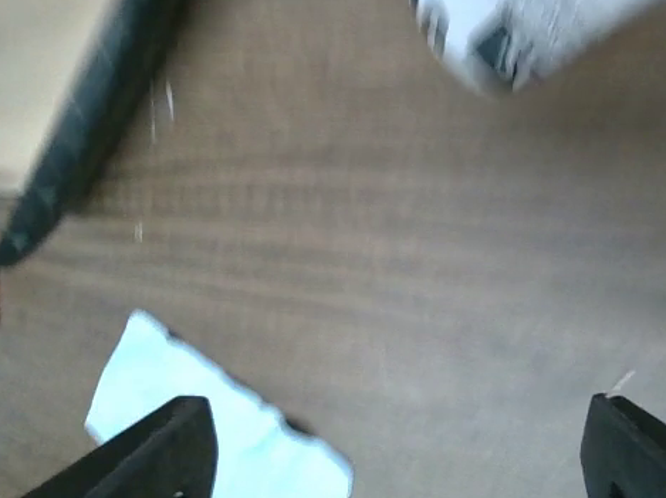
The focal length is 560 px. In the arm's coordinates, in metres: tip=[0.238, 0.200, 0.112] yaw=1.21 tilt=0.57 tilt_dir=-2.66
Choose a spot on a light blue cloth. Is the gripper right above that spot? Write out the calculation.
Light blue cloth: pixel (284, 485)
Going straight down, the gripper lands at: (528, 317)
Error right in the image ≈ -0.101 m
Error up in the image ≈ -0.082 m
Image right, in the arm's axes = (cos(yaw), sin(yaw)) = (cos(1.21), sin(1.21)) = (0.353, 0.936)
Image up, in the arm's axes = (-sin(yaw), cos(yaw)) = (-0.936, 0.353)
Move = error right · image right + error up · image up = -0.101 · (0.353, 0.936) + (-0.082) · (-0.936, 0.353) = (0.041, -0.123) m
Target = tip + move = (0.238, 0.200) + (0.041, -0.123) = (0.279, 0.077) m
Distance to move = √(0.041² + (-0.123)²) = 0.130 m
Lined up (within 0.02 m)? 0.130 ≥ 0.02, so no
